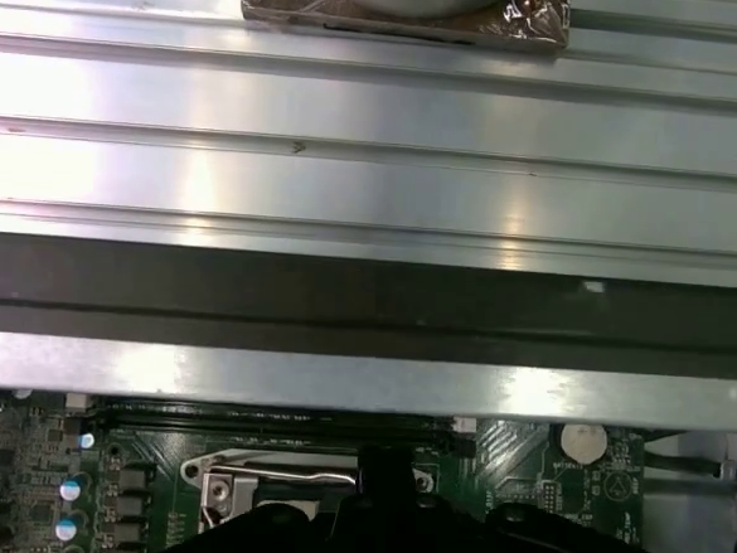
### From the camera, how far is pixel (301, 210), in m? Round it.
0.24 m from the camera.

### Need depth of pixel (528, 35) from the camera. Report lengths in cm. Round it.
Roughly 24 cm from the viewpoint.

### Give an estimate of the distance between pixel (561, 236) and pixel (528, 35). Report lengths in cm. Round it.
Roughly 10 cm in a straight line.

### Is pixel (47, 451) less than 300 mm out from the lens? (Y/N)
Y

